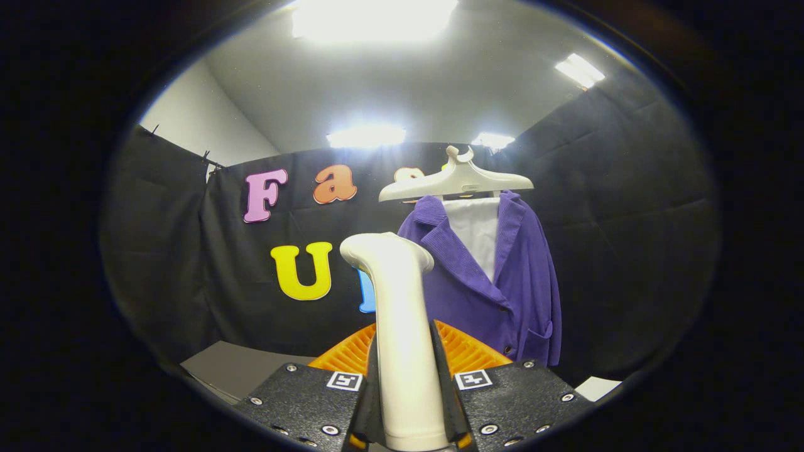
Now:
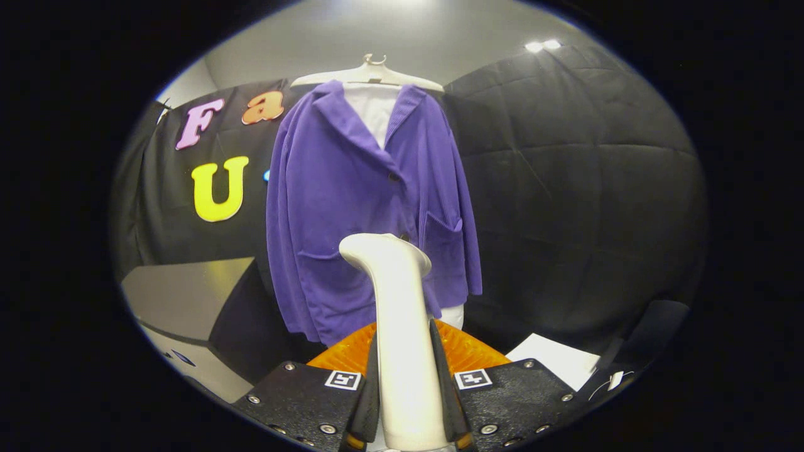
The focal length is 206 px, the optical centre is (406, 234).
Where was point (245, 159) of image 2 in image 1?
[328, 245]
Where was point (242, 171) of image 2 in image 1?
[327, 256]
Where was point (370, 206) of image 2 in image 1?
[483, 331]
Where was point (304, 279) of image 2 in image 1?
hidden
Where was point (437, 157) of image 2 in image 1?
[538, 279]
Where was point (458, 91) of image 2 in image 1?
[527, 150]
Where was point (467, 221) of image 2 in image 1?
[556, 321]
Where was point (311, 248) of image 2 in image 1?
hidden
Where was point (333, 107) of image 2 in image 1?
[445, 247]
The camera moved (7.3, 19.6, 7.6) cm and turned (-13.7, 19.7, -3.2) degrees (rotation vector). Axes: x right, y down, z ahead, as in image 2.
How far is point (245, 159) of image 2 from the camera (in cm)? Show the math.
Same point in image 1: (328, 245)
Lens distortion: too large to triangulate
Estimated depth ≈ 63.0 cm
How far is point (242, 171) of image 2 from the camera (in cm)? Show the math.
Same point in image 1: (327, 256)
Lens distortion: too large to triangulate
Estimated depth ≈ 63.5 cm
